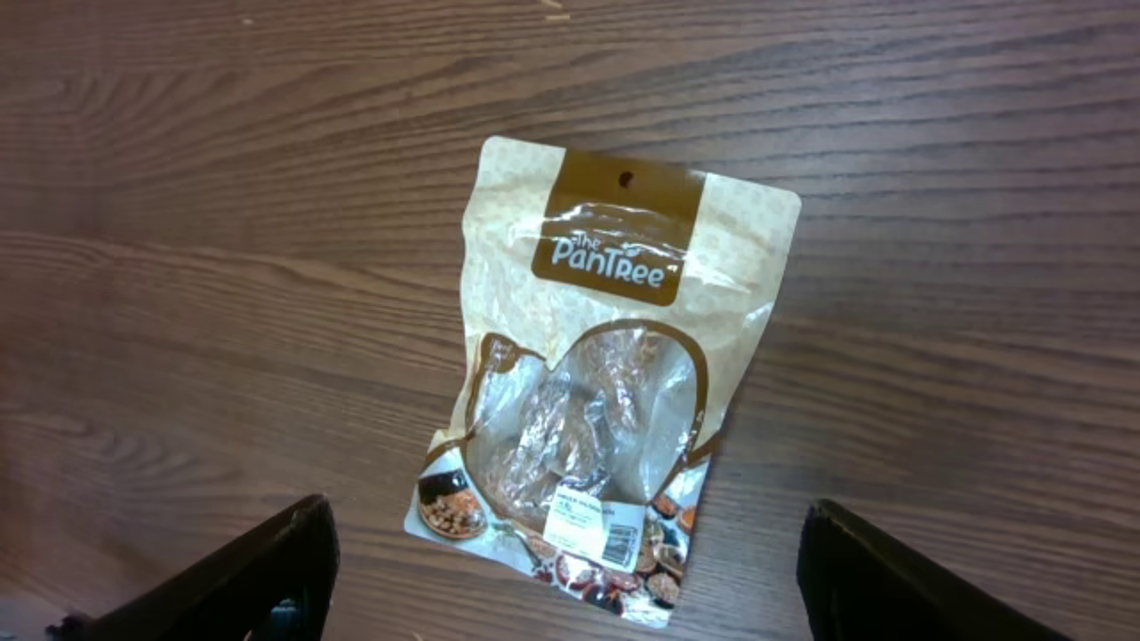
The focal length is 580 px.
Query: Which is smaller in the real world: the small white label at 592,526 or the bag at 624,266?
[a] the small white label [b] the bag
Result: a
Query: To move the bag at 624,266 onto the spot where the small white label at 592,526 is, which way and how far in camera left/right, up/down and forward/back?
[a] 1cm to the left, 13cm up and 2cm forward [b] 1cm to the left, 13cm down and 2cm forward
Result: b
